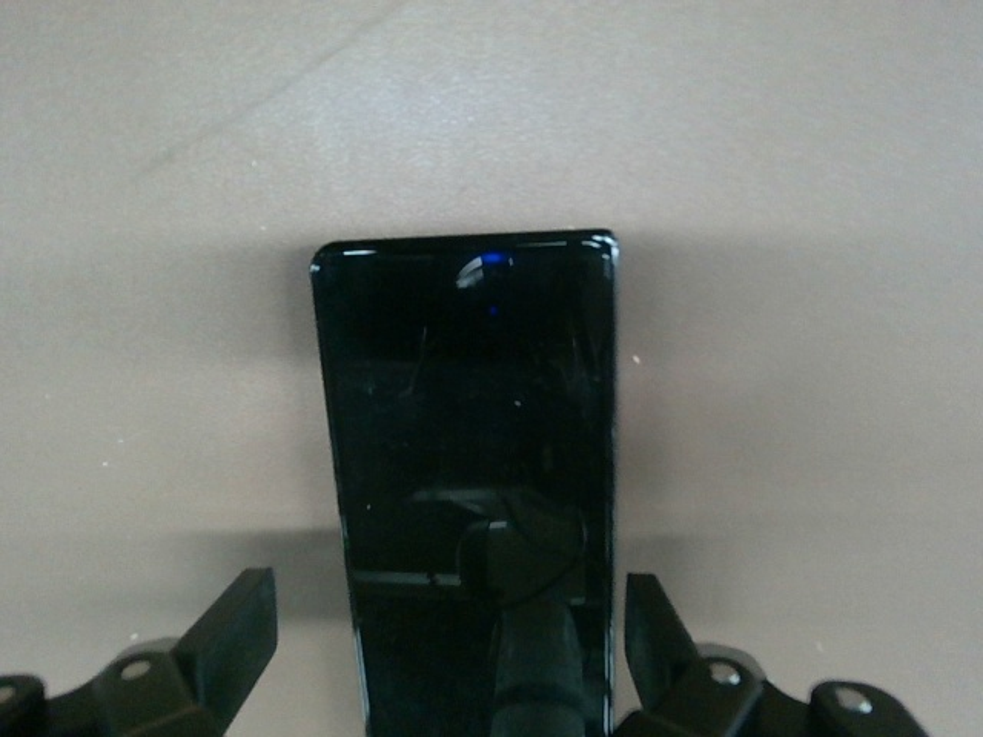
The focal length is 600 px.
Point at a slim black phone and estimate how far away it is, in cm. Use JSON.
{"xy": [469, 344], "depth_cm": 14.3}
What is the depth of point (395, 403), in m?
0.148
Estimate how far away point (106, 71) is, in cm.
13.8
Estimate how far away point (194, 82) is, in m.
0.138
